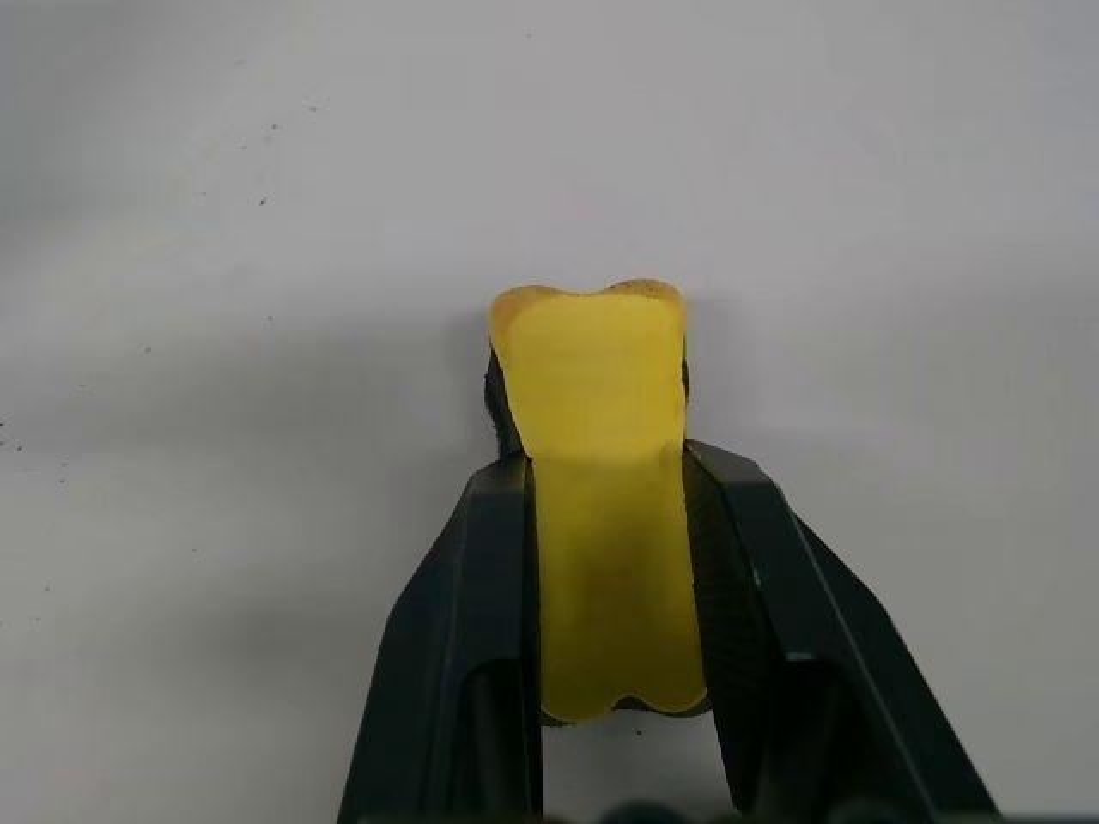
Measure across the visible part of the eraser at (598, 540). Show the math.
True span ≈ 5.9 cm
Edges: (584, 292), (608, 711)
Span in the image = √((608 - 584)² + (711 - 292)²) = 420 px
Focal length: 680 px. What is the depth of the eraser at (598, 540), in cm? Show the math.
Depth = focal length · true span / span in the image = 680 · 5.9 / 420 = 9.6 cm
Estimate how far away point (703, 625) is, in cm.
8.6
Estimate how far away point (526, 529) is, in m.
0.075
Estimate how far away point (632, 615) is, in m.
0.091
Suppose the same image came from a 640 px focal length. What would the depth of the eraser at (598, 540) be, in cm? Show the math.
Depth = focal length · true span / span in the image = 640 · 5.9 / 420 = 9.0 cm
